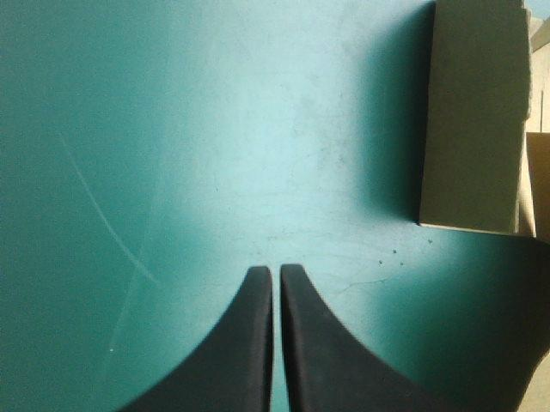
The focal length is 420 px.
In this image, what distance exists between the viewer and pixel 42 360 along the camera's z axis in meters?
0.249

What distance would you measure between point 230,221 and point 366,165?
10.7 centimetres

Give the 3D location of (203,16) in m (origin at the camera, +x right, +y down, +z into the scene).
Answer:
(-0.045, -0.112, 0.284)

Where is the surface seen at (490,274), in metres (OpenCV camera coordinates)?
(0.168, 0.069, 0.329)

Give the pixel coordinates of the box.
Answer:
(475, 129)

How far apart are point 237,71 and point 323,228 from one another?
0.123 meters

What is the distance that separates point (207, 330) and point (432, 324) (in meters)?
0.164

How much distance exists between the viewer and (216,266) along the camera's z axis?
0.908ft

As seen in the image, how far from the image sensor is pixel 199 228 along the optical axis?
0.276m

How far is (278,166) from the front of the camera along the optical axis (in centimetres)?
29.2

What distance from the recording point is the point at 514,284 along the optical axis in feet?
1.095

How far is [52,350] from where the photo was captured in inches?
9.88

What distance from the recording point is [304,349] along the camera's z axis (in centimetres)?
7.6

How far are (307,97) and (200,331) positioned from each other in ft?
0.569

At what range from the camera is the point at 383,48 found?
12.50 inches
